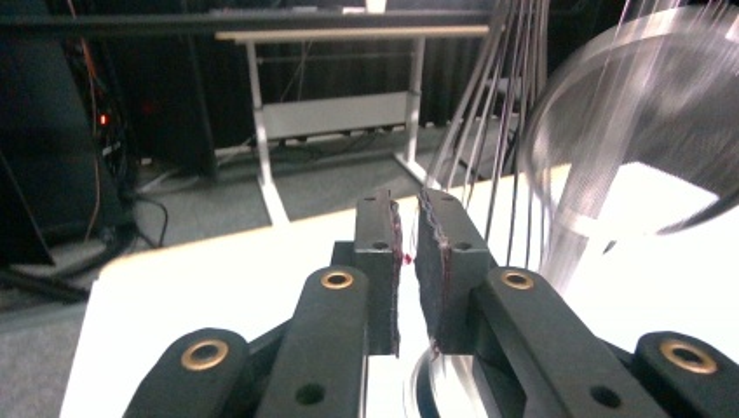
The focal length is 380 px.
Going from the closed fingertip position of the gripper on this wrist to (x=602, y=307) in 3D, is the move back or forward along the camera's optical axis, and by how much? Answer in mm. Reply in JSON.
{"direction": "forward", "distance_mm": 246}

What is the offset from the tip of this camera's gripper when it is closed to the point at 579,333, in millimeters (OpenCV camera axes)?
(23, 17, -53)

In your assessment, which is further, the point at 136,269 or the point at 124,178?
the point at 124,178

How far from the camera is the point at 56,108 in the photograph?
110.1 cm

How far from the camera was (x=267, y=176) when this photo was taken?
1.763 metres

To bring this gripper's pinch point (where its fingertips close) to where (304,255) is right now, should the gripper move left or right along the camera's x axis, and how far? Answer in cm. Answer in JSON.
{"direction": "left", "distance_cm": 8.1}

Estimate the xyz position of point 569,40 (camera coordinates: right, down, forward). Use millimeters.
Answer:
(713, -604, 1345)

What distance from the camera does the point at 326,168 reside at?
2.003 metres

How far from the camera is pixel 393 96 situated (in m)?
1.778

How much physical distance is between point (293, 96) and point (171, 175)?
730 millimetres

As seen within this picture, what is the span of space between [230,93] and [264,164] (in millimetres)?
463

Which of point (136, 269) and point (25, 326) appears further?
point (25, 326)

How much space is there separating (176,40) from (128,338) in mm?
1365

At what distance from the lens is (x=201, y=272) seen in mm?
383

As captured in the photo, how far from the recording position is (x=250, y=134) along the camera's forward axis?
2.035 meters

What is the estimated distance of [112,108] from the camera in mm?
1683

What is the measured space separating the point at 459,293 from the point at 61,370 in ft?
4.229

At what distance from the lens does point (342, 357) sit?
0.176ft

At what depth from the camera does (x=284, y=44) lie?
1724mm

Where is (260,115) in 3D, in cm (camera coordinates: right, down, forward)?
(-46.0, -39.5, 159.2)

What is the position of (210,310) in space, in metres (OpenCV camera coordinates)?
(-0.144, 0.092, 0.340)

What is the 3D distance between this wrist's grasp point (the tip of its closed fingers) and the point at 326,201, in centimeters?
162.7

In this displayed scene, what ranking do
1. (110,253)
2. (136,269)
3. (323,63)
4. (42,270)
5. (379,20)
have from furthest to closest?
1. (323,63)
2. (110,253)
3. (42,270)
4. (379,20)
5. (136,269)

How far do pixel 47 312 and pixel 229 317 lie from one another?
1184 millimetres

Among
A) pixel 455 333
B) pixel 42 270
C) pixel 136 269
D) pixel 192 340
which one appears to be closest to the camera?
pixel 192 340

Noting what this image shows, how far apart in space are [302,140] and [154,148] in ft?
2.571

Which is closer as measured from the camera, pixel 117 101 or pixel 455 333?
pixel 455 333
